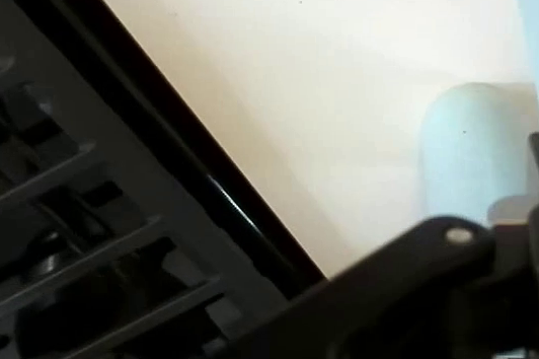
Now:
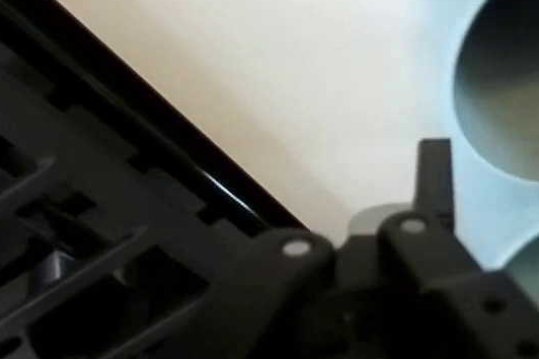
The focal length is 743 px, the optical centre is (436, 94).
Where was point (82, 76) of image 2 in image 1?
[122, 79]
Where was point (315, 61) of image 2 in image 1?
[318, 86]
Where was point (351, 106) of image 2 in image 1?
[344, 129]
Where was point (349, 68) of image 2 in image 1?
[346, 95]
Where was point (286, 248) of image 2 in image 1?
on the gripper
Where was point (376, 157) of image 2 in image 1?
[361, 178]
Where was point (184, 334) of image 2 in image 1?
on the gripper
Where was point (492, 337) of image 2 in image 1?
on the gripper
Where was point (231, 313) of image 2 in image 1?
on the gripper
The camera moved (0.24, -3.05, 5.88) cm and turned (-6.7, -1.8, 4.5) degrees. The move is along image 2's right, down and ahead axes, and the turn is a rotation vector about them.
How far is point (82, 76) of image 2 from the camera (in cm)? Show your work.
In image 1: (122, 79)
Lens distortion: small
Without the rotation = (122, 79) rotated by (6.7, 1.8, -4.5) degrees = (143, 16)
Shift in x = 143 - 82 = 61 px
Pixels from centre = 143 - 436 = -293 px
Depth = (focal length × move right - pixels from centre × move ahead) / shift = (743 × 0.24 - (-293) × 5.88) / 61 = (178.32 - (-1722.84)) / 61 = 1901.16 / 61 = 31.2 cm
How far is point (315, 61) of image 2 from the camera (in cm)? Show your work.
In image 1: (318, 86)
Lens distortion: small
Without the rotation = (318, 86) rotated by (6.7, 1.8, -4.5) degrees = (337, 7)
Shift in y = 7 - 61 = -54 px
Pixels from centre = 7 - 94 = -87 px
Depth = (focal length × move down - pixels from centre × move ahead) / shift = (743 × (-3.05) - (-87) × 5.88) / (-54) = (-2266.15 - (-511.56)) / (-54) = -1754.59 / (-54) = 32.5 cm
